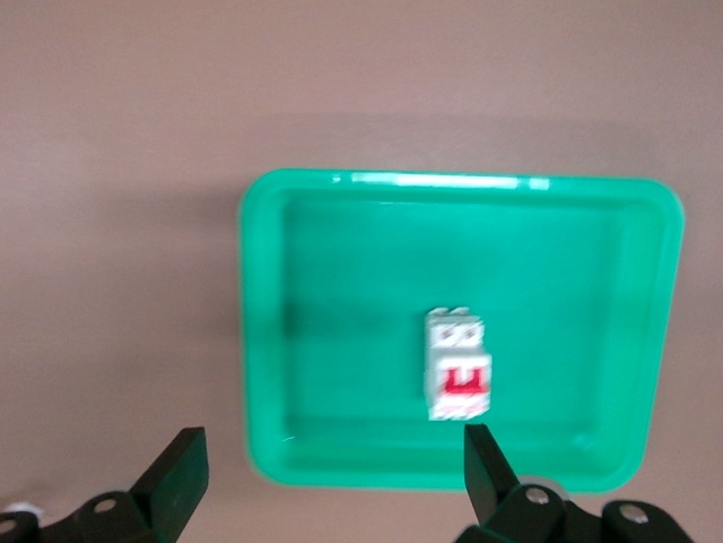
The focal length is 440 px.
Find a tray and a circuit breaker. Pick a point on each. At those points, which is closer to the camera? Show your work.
Tray: pixel (338, 283), depth ≈ 36.2 cm
Circuit breaker: pixel (458, 365), depth ≈ 31.0 cm
Compare the depths: 31.0 < 36.2
Closer: circuit breaker
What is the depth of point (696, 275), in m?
0.358
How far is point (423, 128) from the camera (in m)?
0.336
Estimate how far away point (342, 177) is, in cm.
32.1
